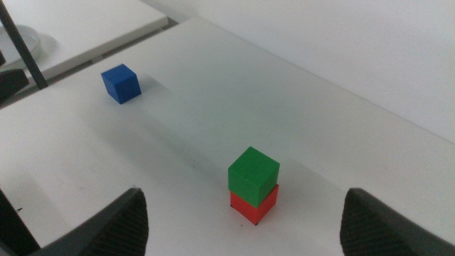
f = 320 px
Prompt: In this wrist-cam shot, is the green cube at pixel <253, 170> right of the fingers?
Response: yes

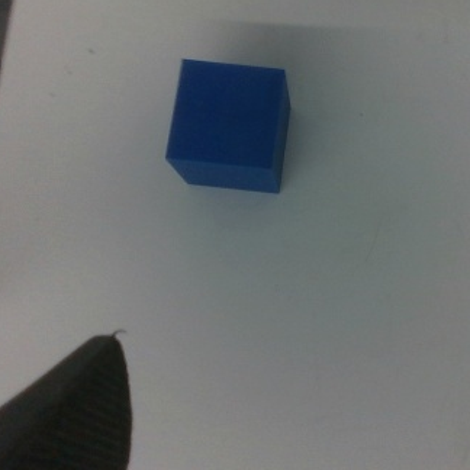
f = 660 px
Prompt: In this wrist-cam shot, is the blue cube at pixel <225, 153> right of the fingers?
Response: no

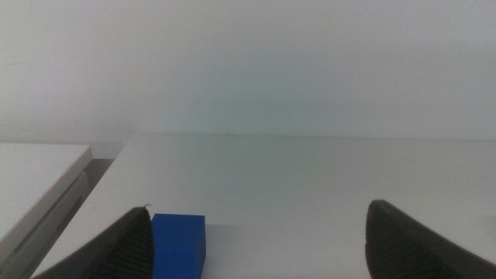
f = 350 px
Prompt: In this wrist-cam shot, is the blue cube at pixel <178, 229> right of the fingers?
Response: no

